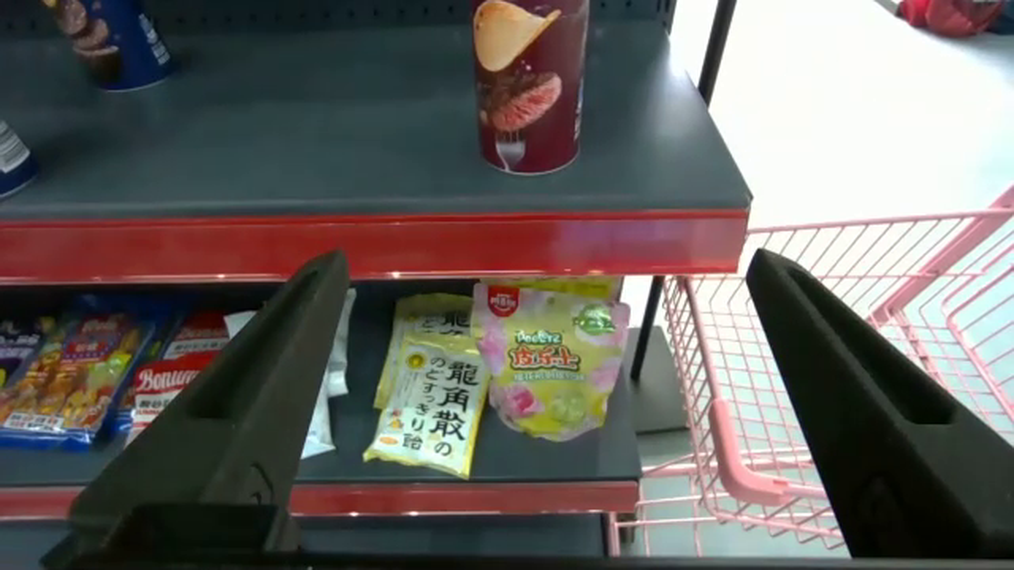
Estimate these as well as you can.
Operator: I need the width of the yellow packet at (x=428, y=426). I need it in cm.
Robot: About 11.7 cm.
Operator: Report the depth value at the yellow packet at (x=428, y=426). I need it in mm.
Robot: About 640 mm.
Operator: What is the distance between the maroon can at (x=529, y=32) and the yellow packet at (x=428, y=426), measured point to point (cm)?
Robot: About 49.7 cm.
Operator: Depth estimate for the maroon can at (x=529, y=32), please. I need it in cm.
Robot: About 26.1 cm.
